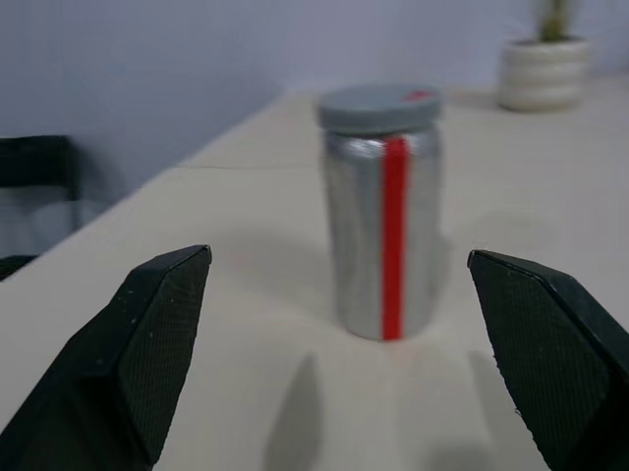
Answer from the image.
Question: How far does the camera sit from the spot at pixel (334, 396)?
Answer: Around 0.164 m.

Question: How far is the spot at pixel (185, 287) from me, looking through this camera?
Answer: Its depth is about 0.084 m.

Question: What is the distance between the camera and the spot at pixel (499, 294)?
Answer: The spot at pixel (499, 294) sits about 0.088 m away.

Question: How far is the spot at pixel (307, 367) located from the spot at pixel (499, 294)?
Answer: They're about 0.113 m apart.

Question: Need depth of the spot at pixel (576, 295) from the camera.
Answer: The depth is 0.070 m.

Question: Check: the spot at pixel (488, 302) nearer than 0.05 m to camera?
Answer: No

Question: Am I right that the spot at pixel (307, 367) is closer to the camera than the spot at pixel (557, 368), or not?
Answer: No

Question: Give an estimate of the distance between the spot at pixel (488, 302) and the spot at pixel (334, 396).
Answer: Roughly 0.094 m in a straight line.

